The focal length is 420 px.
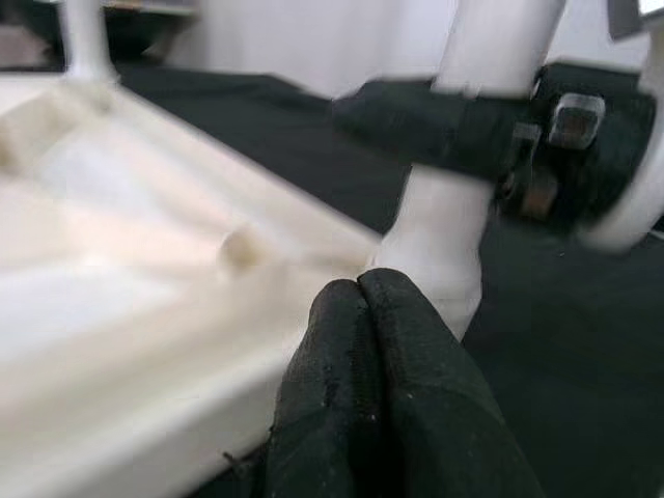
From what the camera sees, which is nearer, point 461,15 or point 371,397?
point 371,397

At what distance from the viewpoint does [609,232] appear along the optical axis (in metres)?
0.140

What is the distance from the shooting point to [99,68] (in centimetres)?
43.0

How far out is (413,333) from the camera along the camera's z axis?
6.8 centimetres

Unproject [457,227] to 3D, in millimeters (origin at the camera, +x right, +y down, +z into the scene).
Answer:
(49, -10, 167)

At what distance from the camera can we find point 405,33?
0.663m

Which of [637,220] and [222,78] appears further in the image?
[222,78]

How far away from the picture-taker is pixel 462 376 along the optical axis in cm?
6.2

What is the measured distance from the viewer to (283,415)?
2.40 inches

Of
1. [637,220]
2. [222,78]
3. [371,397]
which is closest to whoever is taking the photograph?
[371,397]

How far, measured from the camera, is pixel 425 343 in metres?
0.066

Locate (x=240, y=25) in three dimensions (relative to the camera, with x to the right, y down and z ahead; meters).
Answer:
(-0.196, -0.474, 0.869)

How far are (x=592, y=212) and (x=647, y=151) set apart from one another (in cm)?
2.3

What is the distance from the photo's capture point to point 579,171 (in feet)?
0.443

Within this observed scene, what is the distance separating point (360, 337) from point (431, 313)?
0.015 m

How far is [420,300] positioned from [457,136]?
0.079 metres

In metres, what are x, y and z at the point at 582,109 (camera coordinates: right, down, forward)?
(0.077, -0.045, 0.129)

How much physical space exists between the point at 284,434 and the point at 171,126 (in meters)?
0.339

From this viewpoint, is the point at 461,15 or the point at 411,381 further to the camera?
the point at 461,15

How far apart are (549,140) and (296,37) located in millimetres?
794

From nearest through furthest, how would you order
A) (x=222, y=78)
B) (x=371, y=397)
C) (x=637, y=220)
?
(x=371, y=397), (x=637, y=220), (x=222, y=78)

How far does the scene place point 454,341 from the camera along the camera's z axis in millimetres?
70

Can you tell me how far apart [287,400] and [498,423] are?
0.030 m
